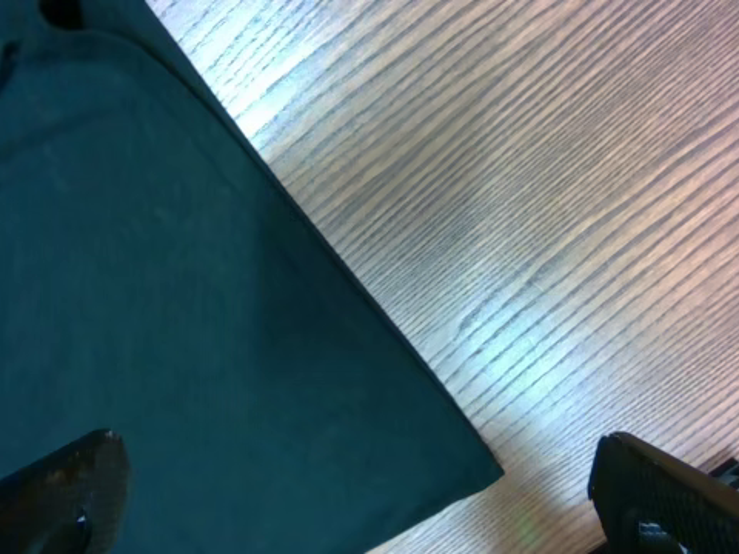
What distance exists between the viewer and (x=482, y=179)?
26.3cm

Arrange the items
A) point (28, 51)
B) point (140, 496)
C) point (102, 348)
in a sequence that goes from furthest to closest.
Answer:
point (140, 496) → point (102, 348) → point (28, 51)

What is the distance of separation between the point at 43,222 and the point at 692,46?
1.115ft

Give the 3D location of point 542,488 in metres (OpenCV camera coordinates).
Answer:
(0.113, 0.138, 0.328)

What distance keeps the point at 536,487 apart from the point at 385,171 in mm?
227

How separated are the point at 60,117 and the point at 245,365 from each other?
0.516 feet

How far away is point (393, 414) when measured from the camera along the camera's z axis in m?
0.302

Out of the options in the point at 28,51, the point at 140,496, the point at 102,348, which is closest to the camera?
the point at 28,51

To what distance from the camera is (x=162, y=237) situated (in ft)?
0.847

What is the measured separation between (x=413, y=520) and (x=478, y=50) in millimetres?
284

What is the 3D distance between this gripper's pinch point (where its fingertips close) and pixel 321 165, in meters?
0.185

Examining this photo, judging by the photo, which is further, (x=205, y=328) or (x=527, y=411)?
(x=527, y=411)

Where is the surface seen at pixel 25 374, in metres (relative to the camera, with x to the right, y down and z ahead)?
(-0.194, 0.055, 0.275)

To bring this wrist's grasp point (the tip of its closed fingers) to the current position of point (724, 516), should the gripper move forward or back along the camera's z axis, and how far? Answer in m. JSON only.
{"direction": "back", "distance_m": 0.031}

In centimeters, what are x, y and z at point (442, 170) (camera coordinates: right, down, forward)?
(3.8, -5.6, 25.9)

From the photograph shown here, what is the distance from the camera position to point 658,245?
282 mm

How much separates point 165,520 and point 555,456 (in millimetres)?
251

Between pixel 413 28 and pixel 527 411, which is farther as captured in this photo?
pixel 527 411

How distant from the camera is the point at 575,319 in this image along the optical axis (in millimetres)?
292

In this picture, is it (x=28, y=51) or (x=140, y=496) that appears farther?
(x=140, y=496)

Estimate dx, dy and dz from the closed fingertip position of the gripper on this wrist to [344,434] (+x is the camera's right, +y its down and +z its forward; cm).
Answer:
(-1.3, 6.1, 20.8)

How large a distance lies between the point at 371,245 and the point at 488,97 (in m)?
0.095

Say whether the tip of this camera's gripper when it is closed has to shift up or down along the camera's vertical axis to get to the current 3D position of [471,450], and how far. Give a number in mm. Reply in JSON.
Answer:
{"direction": "down", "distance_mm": 74}

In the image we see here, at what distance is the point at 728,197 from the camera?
27.7cm

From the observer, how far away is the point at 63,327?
10.57 inches

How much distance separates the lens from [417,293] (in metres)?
0.279

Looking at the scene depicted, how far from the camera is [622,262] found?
28.3 cm
